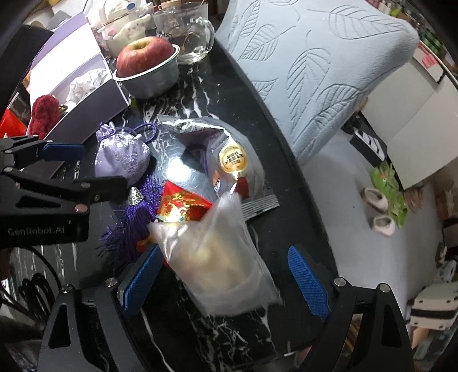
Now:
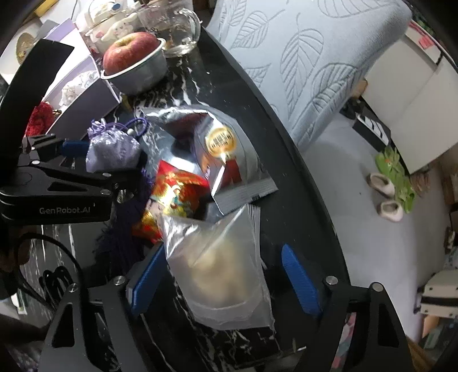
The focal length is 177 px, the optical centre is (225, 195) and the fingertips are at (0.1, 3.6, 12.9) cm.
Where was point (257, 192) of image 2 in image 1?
[261, 208]
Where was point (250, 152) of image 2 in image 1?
[258, 171]
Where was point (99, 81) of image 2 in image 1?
[110, 82]
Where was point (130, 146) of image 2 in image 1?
[141, 150]
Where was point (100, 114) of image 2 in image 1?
[108, 115]
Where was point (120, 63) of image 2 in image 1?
[134, 67]
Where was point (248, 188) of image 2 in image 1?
[254, 204]
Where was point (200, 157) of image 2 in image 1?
[212, 170]
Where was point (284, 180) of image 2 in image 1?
[286, 195]
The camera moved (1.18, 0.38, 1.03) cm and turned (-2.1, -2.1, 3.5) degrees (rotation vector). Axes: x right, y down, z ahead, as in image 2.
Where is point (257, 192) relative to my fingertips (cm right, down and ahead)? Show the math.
Match in image 1: (261, 208)
Lens distortion: too large to triangulate
Depth by eye ≈ 12.6 cm
Right of the camera = (x − centre x) × depth / focal length = (257 − 225) × 12.6 / 177 = 2.3 cm
Down from the camera = (y − centre y) × depth / focal length = (192 − 195) × 12.6 / 177 = -0.2 cm
From the fingertips = (right, down, depth) − fingertips = (2.3, -0.2, 12.6) − (0.1, 3.6, 12.9) = (2.2, -3.8, -0.3) cm
Is that point where the fingertips would close? no
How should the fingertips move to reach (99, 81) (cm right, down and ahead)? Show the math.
Match in image 1: (110, 82)
Lens distortion: too large to triangulate
Depth by eye ≈ 14.9 cm
Right of the camera ≈ -16.5 cm
Down from the camera ≈ -14.9 cm
From the fingertips = (right, down, depth) − fingertips = (-16.5, -14.9, 14.9) − (0.1, 3.6, 12.9) = (-16.6, -18.5, 2.0) cm
Is that point where the fingertips would close? no
